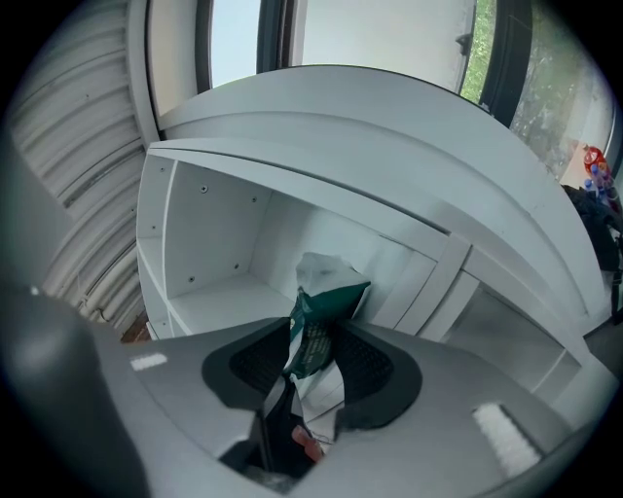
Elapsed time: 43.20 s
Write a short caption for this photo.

A gripper works in front of a white shelving unit beneath a window.

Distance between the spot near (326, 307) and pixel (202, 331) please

about 0.245 meters

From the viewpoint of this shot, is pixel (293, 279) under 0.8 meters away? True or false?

true

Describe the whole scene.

A wide fisheye view shows a grey and black gripper with a green and white package between its jaws, in front of white open shelves. Dark-framed windows are above, with greenery visible outside. A ribbed white surface is on the left, and some dark and colourful items sit at the right edge.

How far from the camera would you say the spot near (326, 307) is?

about 0.089 meters

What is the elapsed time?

43.20 s

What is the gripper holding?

A green and white soft package

